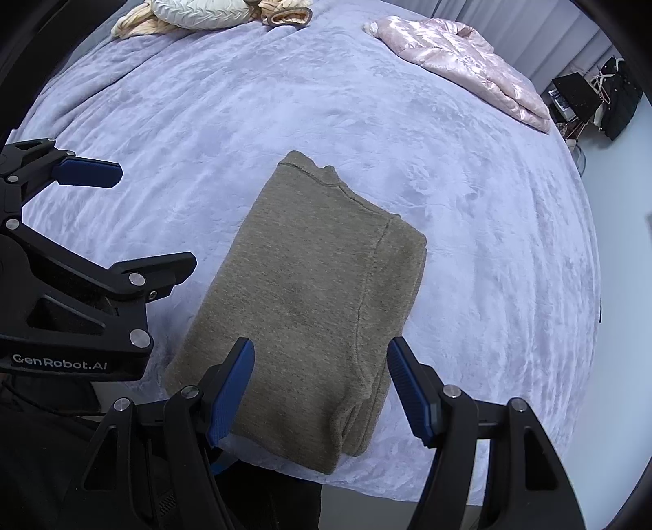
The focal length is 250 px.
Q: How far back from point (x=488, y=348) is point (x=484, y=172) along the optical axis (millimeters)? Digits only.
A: 72
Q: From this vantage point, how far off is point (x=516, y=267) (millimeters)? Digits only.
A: 316
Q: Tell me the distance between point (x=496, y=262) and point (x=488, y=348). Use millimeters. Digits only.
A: 129
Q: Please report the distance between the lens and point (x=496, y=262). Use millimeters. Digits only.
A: 310
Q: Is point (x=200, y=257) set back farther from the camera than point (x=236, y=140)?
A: Nope.
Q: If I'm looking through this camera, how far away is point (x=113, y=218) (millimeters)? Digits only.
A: 253
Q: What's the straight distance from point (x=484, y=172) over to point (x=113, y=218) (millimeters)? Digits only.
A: 596
